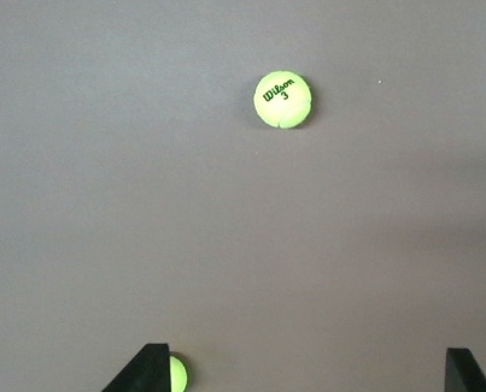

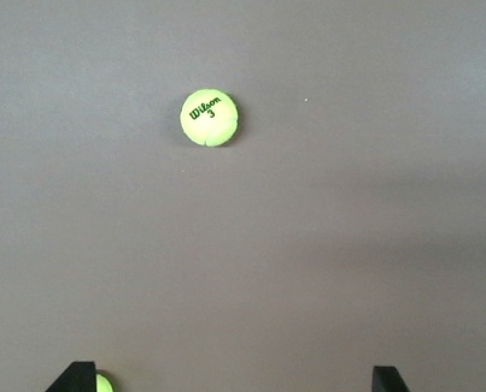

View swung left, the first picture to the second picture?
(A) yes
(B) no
B
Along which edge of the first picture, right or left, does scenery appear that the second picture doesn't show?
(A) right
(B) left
B
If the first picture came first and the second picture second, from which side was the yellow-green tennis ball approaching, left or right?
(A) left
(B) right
B
